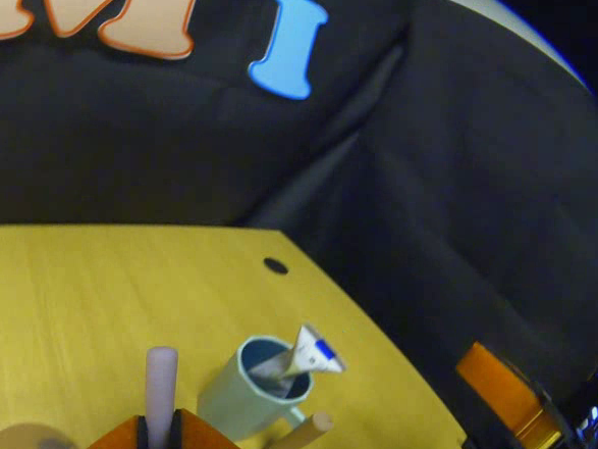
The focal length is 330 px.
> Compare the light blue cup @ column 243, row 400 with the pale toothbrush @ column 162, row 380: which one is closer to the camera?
The pale toothbrush
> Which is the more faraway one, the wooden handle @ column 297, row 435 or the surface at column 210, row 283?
The surface at column 210, row 283
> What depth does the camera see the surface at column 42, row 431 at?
14.6 cm
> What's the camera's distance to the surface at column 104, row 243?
42.1 cm
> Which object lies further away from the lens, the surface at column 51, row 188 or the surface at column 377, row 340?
The surface at column 377, row 340
